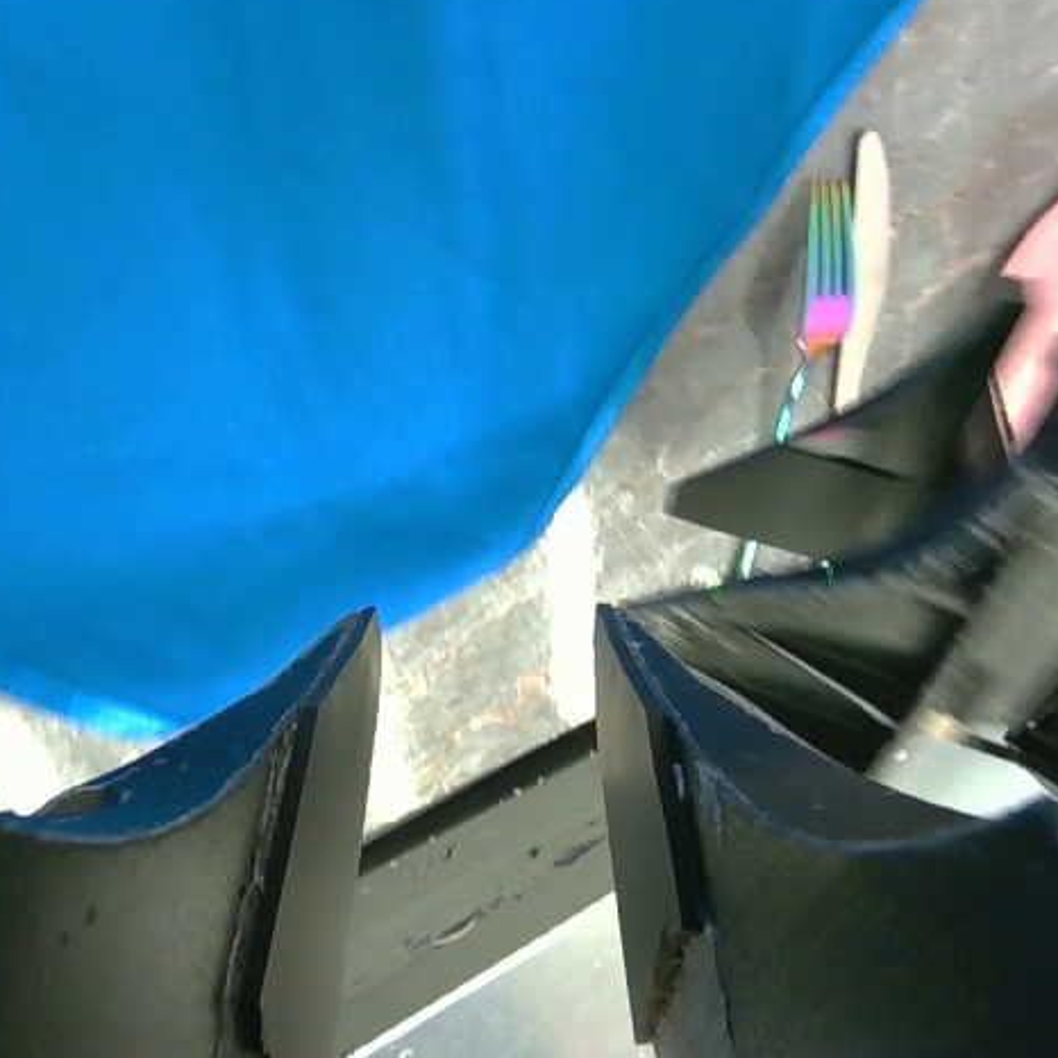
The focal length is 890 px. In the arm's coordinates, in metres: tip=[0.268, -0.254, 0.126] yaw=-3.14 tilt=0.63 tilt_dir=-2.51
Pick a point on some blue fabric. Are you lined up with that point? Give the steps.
Blue fabric: at (212, 307)
Where the gripper would land, going straight down: (262, 392)
Gap right in the picture: about -0.010 m
Gap up in the picture: about 0.025 m
Picture right, in the arm's axes = (cos(yaw), sin(yaw)) = (cos(-3.14), sin(-3.14)) = (-1.000, -0.002)
Picture up, in the arm's axes = (-sin(yaw), cos(yaw)) = (0.002, -1.000)
Move = gap right * picture right + gap up * picture up = -0.010 * (-1.000, -0.002) + 0.025 * (0.002, -1.000) = (0.010, -0.025) m
Goal = tip + move = (0.268, -0.254) + (0.010, -0.025) = (0.278, -0.279) m
Length of the move = sqrt(0.010^2 + (-0.025)^2) = 0.027 m
Lined up (within 0.02 m)? 0.027 >= 0.02, so no
